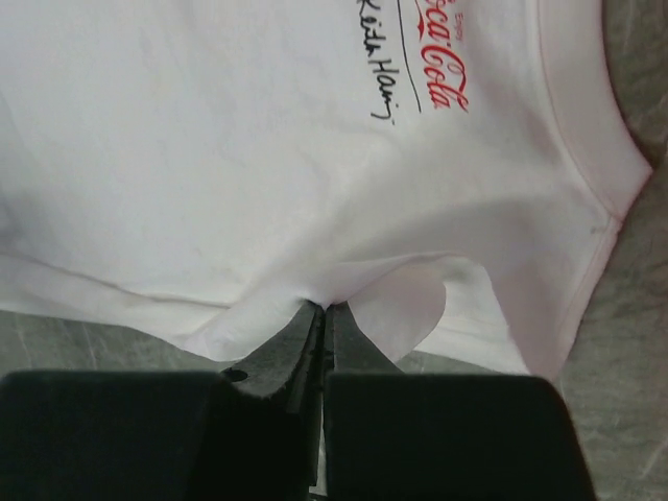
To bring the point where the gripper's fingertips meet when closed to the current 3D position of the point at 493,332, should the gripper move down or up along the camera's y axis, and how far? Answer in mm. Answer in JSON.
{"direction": "down", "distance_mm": 30}

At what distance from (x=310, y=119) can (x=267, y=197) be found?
63mm

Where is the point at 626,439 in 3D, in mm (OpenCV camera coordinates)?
(170, 115, 243)

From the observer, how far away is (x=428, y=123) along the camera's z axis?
219 mm

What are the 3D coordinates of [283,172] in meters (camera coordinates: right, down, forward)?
(-0.039, -0.049, 0.267)

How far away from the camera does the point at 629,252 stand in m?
0.204

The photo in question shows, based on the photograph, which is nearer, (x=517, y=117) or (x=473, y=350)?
(x=517, y=117)

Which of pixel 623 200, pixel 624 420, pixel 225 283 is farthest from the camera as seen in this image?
pixel 225 283

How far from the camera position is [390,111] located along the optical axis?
0.735ft

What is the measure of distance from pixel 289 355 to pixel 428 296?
0.125m

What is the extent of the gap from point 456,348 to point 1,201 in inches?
18.06

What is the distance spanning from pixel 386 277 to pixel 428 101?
101mm

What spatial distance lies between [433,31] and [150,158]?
221 millimetres

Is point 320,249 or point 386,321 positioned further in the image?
point 320,249

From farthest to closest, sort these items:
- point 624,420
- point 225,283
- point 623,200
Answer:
point 225,283
point 624,420
point 623,200

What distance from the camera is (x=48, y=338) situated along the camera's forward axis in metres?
0.488

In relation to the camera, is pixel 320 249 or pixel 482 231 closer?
pixel 482 231

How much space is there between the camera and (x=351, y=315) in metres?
0.116

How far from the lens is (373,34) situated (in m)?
0.213

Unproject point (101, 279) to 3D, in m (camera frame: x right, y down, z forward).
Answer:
(-0.234, 0.030, 0.394)

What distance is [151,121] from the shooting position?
0.293m

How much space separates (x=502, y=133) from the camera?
20.6 centimetres

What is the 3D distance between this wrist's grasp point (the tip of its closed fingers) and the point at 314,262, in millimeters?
136

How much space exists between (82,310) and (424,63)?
16.15 inches

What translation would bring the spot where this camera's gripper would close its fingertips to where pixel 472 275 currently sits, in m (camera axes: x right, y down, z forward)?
(0.073, -0.005, 0.064)

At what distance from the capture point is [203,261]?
0.328 metres

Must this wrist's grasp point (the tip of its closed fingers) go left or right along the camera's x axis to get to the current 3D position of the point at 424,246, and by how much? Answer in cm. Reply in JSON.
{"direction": "right", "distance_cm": 5.3}
